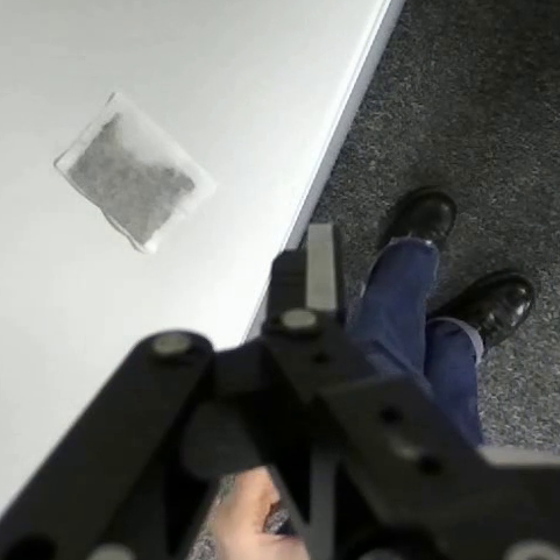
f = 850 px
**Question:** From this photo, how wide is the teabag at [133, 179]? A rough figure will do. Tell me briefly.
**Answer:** The teabag at [133, 179] is roughly 0.08m across.

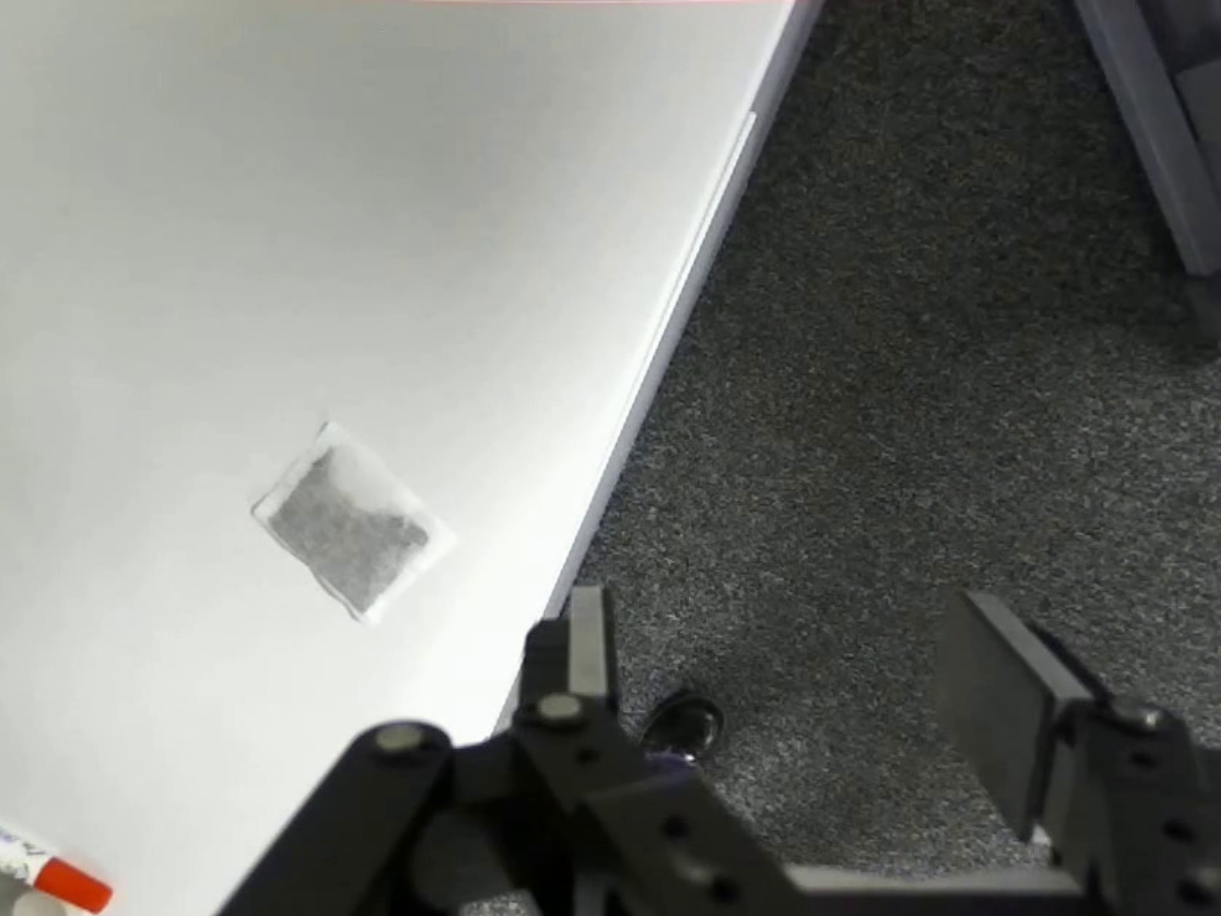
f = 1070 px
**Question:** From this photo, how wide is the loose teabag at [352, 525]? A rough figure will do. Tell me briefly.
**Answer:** The loose teabag at [352, 525] is roughly 0.08m across.

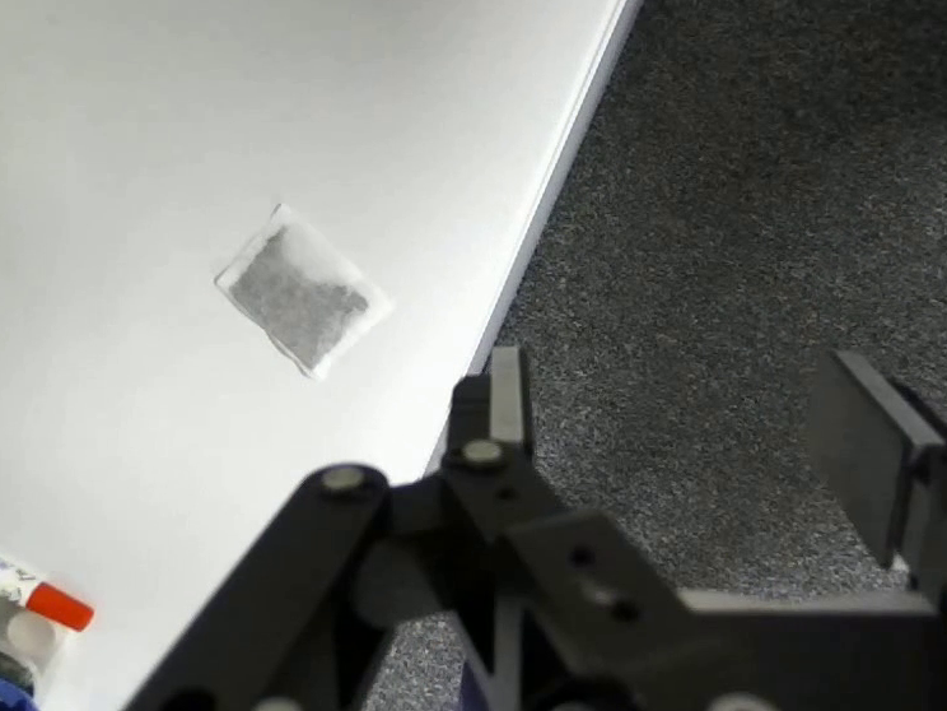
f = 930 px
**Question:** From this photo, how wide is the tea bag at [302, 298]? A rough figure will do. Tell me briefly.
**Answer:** The tea bag at [302, 298] is roughly 0.08m across.

